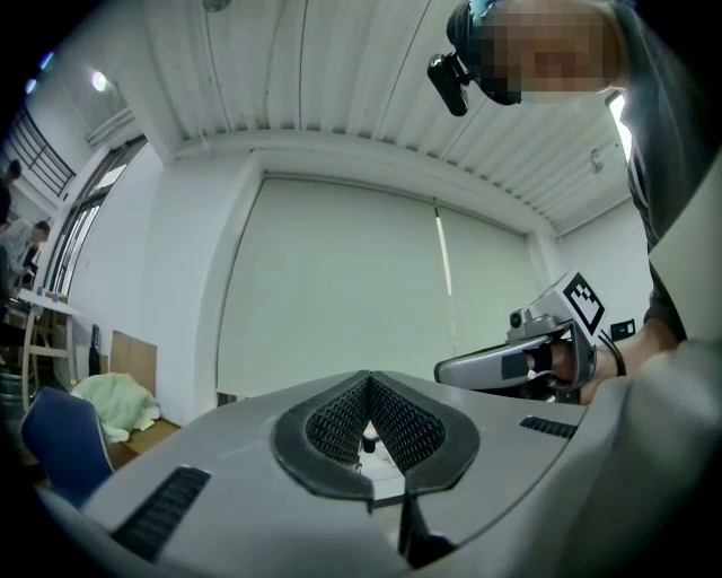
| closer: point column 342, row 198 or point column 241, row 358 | Point column 241, row 358. |
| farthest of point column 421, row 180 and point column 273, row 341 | Point column 421, row 180. |
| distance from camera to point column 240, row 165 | 41.3 in. |
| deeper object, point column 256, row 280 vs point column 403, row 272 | Point column 403, row 272. |
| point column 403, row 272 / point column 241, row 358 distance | 50.2 in. |
